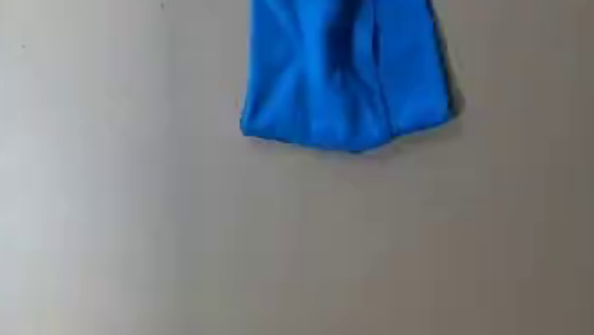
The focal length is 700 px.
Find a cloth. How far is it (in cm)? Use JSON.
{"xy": [346, 63], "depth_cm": 53.0}
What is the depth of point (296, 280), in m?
0.590
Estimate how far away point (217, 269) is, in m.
0.588
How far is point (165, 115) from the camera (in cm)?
55.5
